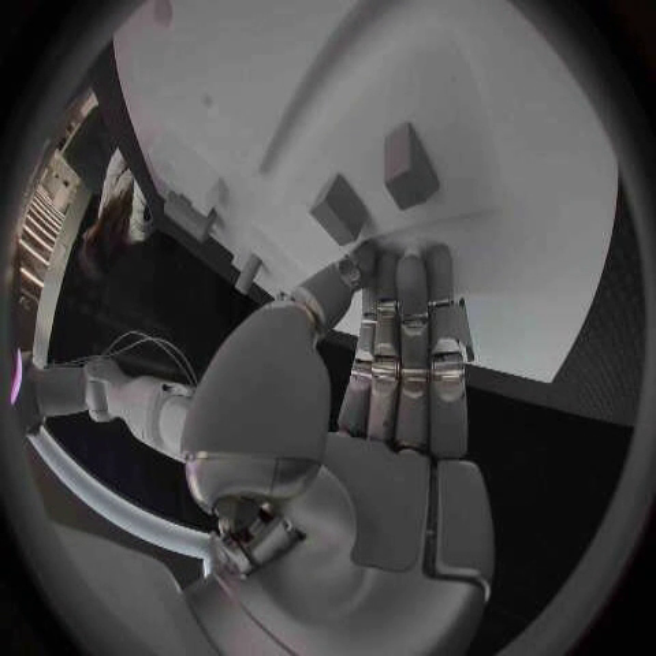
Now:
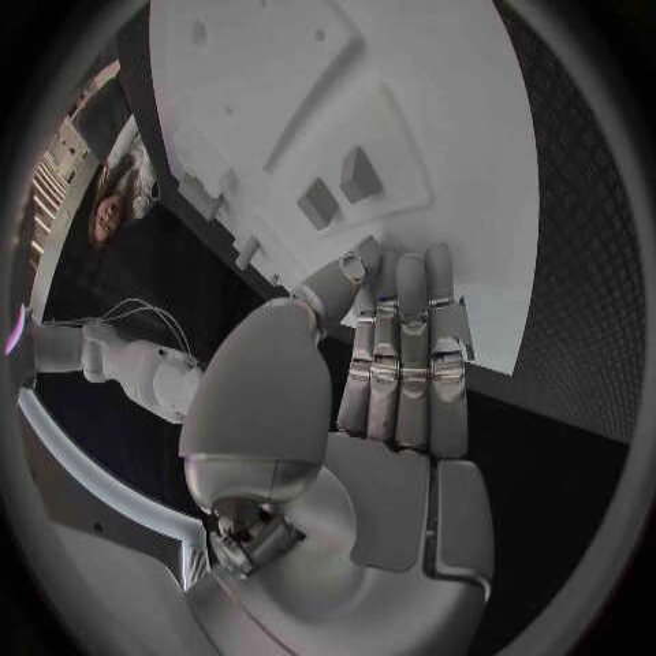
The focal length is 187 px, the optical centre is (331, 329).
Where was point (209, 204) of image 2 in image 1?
[200, 222]
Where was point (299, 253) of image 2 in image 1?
[309, 268]
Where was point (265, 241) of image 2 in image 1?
[269, 257]
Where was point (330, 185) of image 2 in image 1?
[356, 183]
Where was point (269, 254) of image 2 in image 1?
[275, 272]
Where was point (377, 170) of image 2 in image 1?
[431, 159]
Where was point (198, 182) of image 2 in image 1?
[185, 199]
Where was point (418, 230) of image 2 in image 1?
[470, 238]
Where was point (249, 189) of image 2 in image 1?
[244, 199]
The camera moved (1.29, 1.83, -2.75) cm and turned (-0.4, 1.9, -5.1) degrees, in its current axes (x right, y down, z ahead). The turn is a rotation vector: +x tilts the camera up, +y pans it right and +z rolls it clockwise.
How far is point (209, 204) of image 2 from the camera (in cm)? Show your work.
In image 1: (200, 222)
Lens distortion: too large to triangulate
Depth ≈ 18.1 cm
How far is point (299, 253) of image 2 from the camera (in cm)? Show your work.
In image 1: (309, 268)
Lens distortion: too large to triangulate
Depth ≈ 20.4 cm
